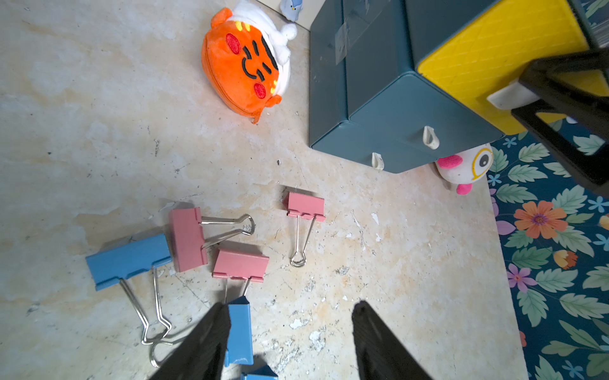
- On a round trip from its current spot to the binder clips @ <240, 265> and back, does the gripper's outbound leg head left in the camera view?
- yes
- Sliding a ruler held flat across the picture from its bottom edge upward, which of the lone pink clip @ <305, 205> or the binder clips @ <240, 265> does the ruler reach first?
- the binder clips
